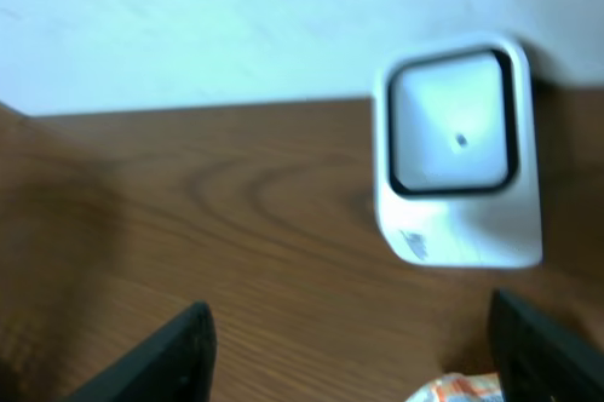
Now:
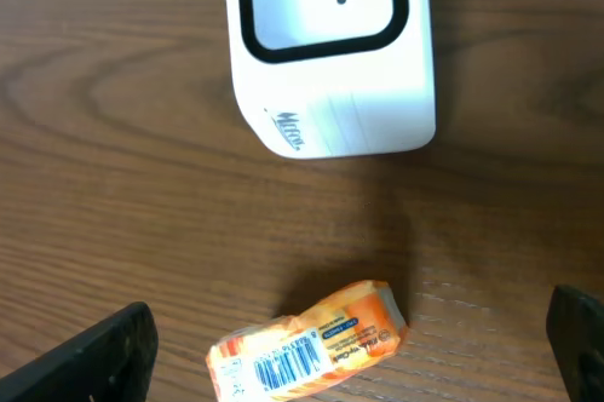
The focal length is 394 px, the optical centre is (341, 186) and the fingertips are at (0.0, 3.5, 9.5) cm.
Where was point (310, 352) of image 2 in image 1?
out of view
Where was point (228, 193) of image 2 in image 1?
[359, 286]
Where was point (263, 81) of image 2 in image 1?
[400, 210]
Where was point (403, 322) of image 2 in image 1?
out of view
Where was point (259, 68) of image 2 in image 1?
[399, 202]
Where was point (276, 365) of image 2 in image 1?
out of view
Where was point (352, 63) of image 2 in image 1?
[472, 204]
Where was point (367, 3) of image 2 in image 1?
[483, 148]
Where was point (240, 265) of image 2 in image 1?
[366, 347]
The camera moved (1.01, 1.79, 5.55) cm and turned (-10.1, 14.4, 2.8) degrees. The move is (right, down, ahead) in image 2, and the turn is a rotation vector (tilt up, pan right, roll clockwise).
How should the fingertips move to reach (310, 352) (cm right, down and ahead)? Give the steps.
Match in image 1: out of view, so can't triangulate
Depth ≈ 15.1 cm
Right of the camera = (x − centre x) × depth ÷ focal length = (310 − 341) × 15.1 ÷ 394 = -1.2 cm
Down from the camera = (y − centre y) × depth ÷ focal length = (352 − 186) × 15.1 ÷ 394 = 6.4 cm
From the fingertips = (right, down, depth) − fingertips = (-1.2, 6.4, 15.1) − (0.0, 3.5, 9.5) = (-1.2, 2.9, 5.6) cm
Between the fingers? no
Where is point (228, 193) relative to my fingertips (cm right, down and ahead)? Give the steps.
Match in image 1: (359, 286)
Lens distortion: small
With the camera's turn undone = (359, 286) rotated by (10.1, -14.4, -2.8) degrees = (263, 217)
Parallax in x = 263 − 228 = 35 px
Pixels from centre = 263 − 341 = -78 px
Depth = (focal length × move right − pixels from centre × move ahead) ÷ parallax = (394 × 1.01 − (-78) × 5.55) ÷ 35 = (397.94 − (-432.9)) ÷ 35 = 830.84 ÷ 35 = 23.7 cm
Right of the camera = (x − centre x) × depth ÷ focal length = (228 − 341) × 23.7 ÷ 394 = -6.8 cm
Down from the camera = (y − centre y) × depth ÷ focal length = (193 − 186) × 23.7 ÷ 394 = 0.4 cm
From the fingertips = (right, down, depth) − fingertips = (-6.8, 0.4, 23.7) − (0.0, 3.5, 9.5) = (-6.8, -3.1, 14.2) cm
Between the fingers? no
